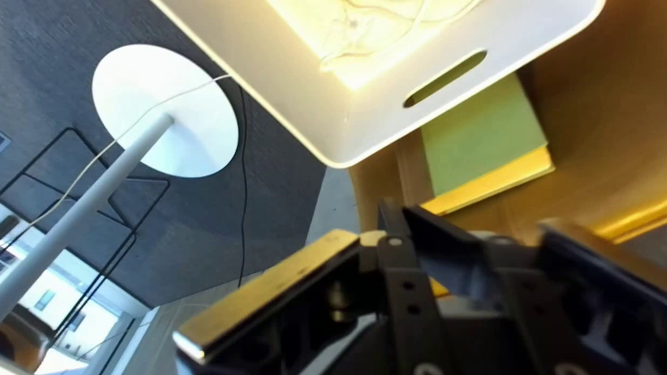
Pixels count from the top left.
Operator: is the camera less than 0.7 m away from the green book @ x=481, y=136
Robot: Yes.
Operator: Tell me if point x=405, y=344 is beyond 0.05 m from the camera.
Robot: Yes.
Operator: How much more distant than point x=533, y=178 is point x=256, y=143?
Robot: 1.130 m.
